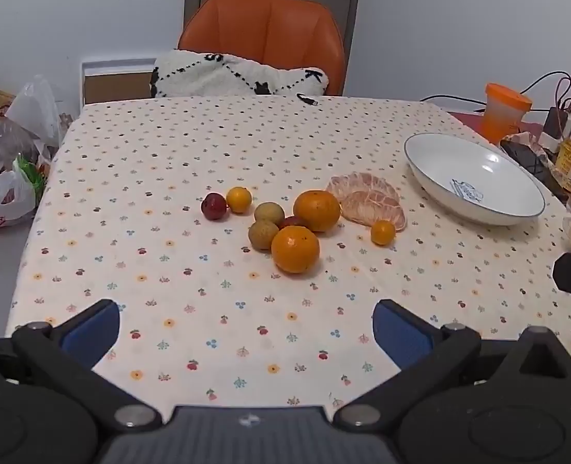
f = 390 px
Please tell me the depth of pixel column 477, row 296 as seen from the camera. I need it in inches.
Around 12.9 in
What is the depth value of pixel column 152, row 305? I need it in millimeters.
Around 270 mm
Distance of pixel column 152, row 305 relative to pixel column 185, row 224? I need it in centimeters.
Around 10.1 cm
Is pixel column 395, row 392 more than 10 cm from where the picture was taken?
Nope
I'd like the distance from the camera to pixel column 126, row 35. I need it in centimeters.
Around 149.1 cm
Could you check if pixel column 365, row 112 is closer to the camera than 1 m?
Yep
